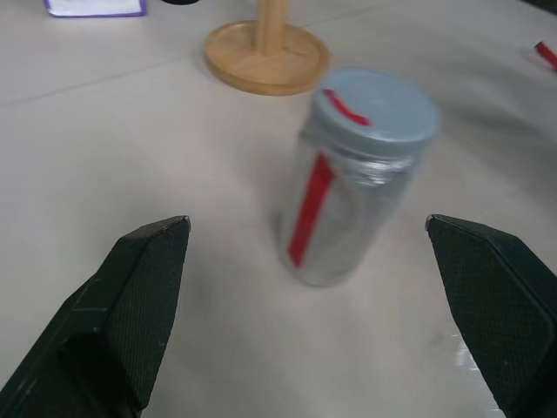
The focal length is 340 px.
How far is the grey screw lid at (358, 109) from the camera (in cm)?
12.9
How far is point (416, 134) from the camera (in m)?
0.126
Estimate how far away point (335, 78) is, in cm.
13.9
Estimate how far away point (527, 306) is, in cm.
6.1
